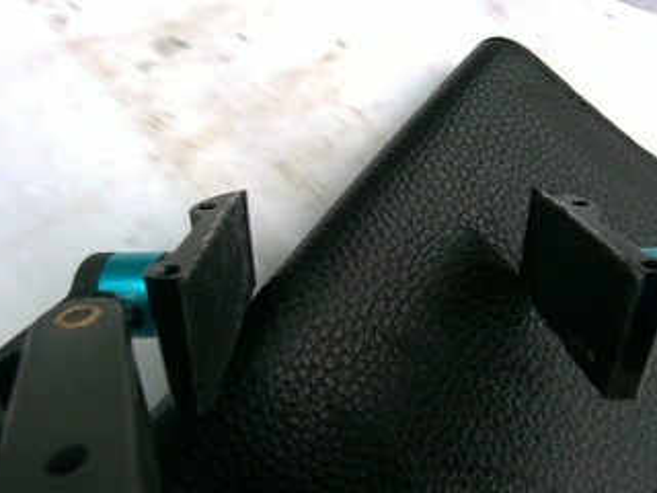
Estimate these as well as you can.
<question>What's the depth to the case at (411, 339)?
1. 5 inches
2. 3 inches</question>
<answer>2</answer>
<question>Estimate depth: the spot at pixel (475, 165).
1. 4 inches
2. 8 inches
3. 6 inches</question>
<answer>1</answer>
<question>What distance is the spot at pixel (173, 200) from the camera at?
1. 9 inches
2. 5 inches</question>
<answer>2</answer>
<question>Looking at this photo, would you say the spot at pixel (641, 280) is nearer to the camera than the spot at pixel (489, 235)?
1. Yes
2. No</question>
<answer>1</answer>
<question>Work out how far the spot at pixel (489, 235) is from the spot at pixel (313, 374). A rough figure will do.</question>
<answer>2 inches</answer>
